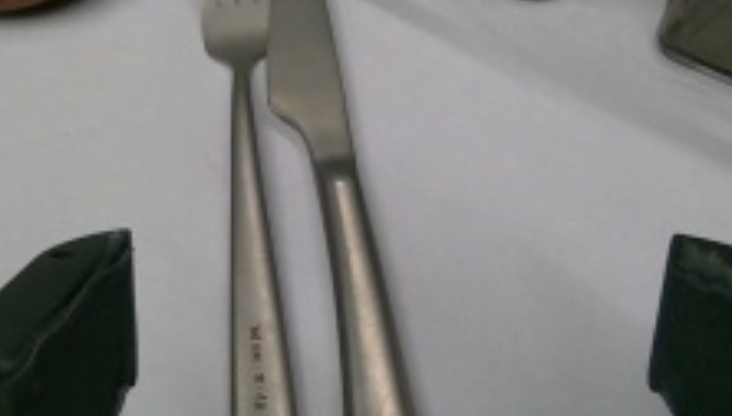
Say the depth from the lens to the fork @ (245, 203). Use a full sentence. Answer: The camera sees the fork @ (245, 203) at a depth of 17.4 cm.
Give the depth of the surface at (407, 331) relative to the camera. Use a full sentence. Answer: From where the picture was taken, the surface at (407, 331) is about 15.1 cm away.
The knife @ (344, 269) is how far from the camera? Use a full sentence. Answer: From where the picture was taken, the knife @ (344, 269) is about 15.9 cm away.
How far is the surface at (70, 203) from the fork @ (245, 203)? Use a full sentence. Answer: The direct distance between the surface at (70, 203) and the fork @ (245, 203) works out to 4.6 cm.
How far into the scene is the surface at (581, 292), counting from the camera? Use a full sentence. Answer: The range from the camera to the surface at (581, 292) is 15.5 cm.
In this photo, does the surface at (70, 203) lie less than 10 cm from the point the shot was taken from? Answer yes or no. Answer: No
